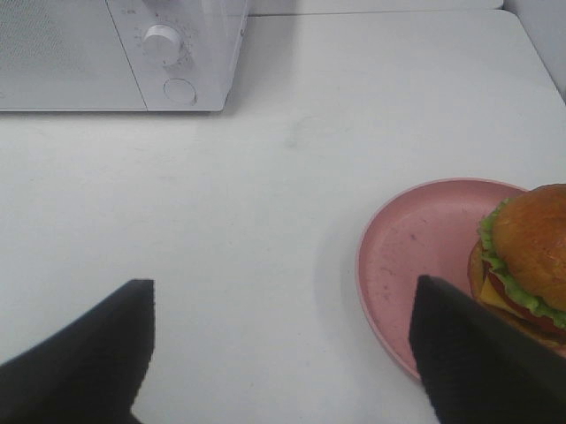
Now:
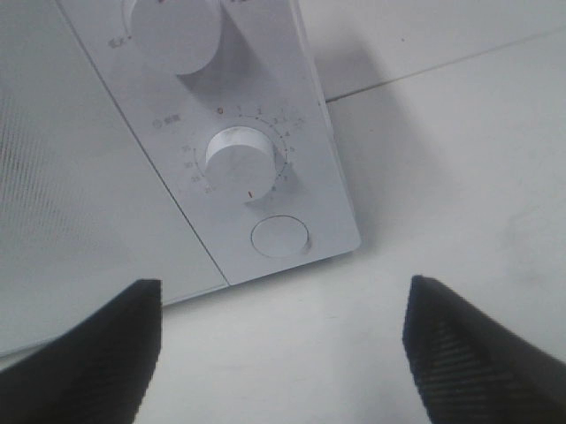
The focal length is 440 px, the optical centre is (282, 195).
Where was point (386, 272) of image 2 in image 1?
[233, 127]
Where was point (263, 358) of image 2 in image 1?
[156, 149]
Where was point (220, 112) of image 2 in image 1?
[157, 15]
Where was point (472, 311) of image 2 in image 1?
on the gripper
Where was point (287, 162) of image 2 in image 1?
[188, 51]
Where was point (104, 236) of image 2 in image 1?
[83, 61]
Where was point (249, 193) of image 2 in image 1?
[164, 61]
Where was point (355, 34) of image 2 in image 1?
out of view
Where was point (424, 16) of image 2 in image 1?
out of view
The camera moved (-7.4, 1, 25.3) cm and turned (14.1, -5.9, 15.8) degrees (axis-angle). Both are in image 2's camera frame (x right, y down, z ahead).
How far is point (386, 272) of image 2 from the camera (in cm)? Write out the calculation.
Same point in image 1: (233, 127)
Lens distortion: small
With the camera's turn undone = (233, 127) rotated by (-14.1, 5.9, -15.8) degrees = (277, 244)
Parallax in x = 277 − 386 = -109 px
Pixels from centre = 277 − 282 = -5 px
Depth = (focal length × move right − pixels from centre × move ahead) / parallax = (440 × (-7.4) − (-5) × 25.3) / (-109) = (-3256 − (-126.5)) / (-109) = -3129.5 / (-109) = 28.7 cm
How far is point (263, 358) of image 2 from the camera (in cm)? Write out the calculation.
Same point in image 1: (156, 149)
Lens distortion: small
With the camera's turn undone = (156, 149) rotated by (-14.1, 5.9, -15.8) degrees = (209, 286)
Parallax in y = 286 − 358 = -72 px
Pixels from centre = 286 − 195 = 91 px
Depth = (focal length × move down − pixels from centre × move ahead) / parallax = (440 × 1 − 91 × 25.3) / (-72) = (440 − 2302.3) / (-72) = -1862.3 / (-72) = 25.9 cm
